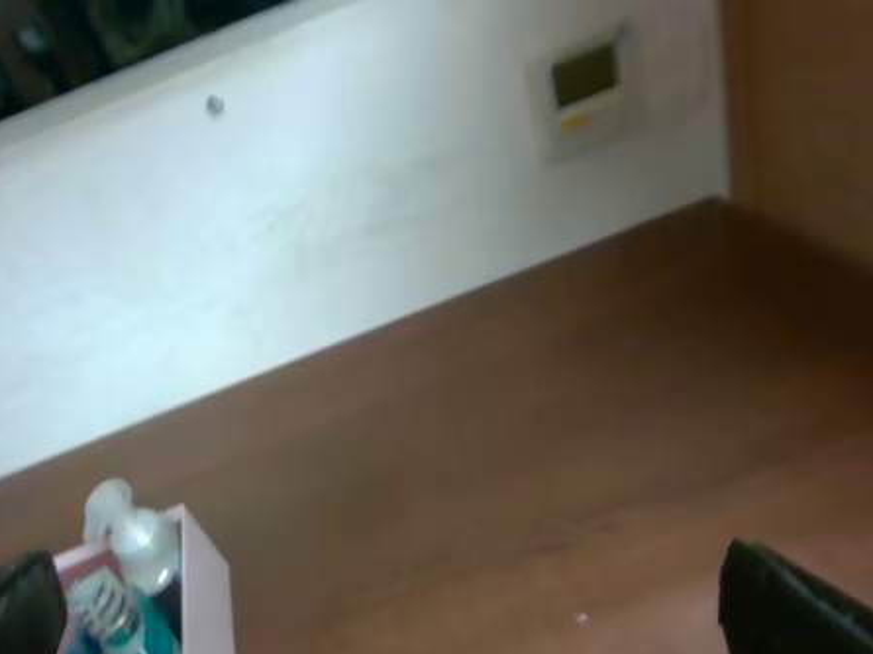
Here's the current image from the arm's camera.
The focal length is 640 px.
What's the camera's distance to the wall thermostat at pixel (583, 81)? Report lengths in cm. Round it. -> roughly 72 cm
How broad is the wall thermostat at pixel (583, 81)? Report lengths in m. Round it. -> roughly 0.12 m
